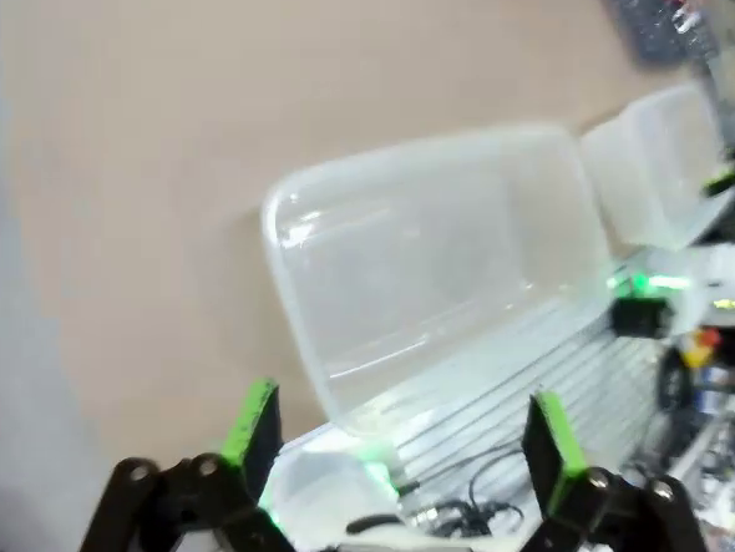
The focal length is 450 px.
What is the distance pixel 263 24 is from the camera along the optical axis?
402 millimetres

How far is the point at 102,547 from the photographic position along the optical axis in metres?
0.068

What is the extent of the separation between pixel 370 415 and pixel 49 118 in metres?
0.426

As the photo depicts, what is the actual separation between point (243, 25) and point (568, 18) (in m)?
0.488

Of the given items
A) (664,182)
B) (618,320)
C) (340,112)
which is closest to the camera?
(340,112)

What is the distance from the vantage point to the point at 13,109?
31.0 cm

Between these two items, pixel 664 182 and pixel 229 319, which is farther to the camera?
pixel 664 182

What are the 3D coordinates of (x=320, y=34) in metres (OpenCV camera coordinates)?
(-0.050, -0.252, 0.424)

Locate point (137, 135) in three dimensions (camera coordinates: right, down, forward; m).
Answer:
(-0.208, -0.128, 0.359)

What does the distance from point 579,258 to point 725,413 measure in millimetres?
749

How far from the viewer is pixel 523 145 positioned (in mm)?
516

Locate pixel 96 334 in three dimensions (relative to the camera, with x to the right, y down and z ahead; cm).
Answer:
(-23.7, 5.0, 34.4)

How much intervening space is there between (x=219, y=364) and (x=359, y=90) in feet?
0.989

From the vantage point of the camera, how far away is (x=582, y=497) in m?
0.088

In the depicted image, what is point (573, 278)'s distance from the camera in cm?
54.5

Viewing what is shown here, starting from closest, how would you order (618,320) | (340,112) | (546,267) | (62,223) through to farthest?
(62,223)
(340,112)
(546,267)
(618,320)

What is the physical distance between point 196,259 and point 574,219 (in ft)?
1.506

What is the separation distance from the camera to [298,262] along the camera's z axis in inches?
16.33

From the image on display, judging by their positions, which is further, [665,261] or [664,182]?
[665,261]

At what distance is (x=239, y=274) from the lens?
0.394 meters

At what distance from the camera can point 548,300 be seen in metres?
0.525

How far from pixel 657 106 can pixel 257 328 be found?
748mm

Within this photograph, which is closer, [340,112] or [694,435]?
[340,112]
